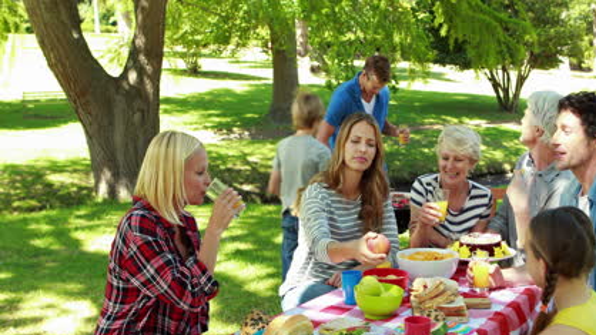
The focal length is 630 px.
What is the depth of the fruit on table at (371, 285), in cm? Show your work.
Edge pixels: (355, 289), (383, 289)
Real size ~ 12.0 cm
Size in pixels = 383 - 355 = 28 px
Depth = focal length * real size / size in pixels = 630 * 12.0 / 28 = 270.0 cm
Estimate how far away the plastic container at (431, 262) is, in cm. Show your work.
Edge pixels: (397, 264), (458, 260)
Real size ~ 30.9 cm
Size in pixels = sqrt((458 - 397)**2 + (264 - 260)**2) = 61 px
Depth = focal length * real size / size in pixels = 630 * 30.9 / 61 = 319.1 cm
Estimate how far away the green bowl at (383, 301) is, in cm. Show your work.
Edge pixels: (355, 297), (403, 297)
Real size ~ 20.3 cm
Size in pixels = 403 - 355 = 48 px
Depth = focal length * real size / size in pixels = 630 * 20.3 / 48 = 266.4 cm
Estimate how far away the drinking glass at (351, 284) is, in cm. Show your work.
Edge pixels: (351, 269), (351, 305)
Real size ~ 15.9 cm
Size in pixels = 305 - 269 = 36 px
Depth = focal length * real size / size in pixels = 630 * 15.9 / 36 = 278.2 cm
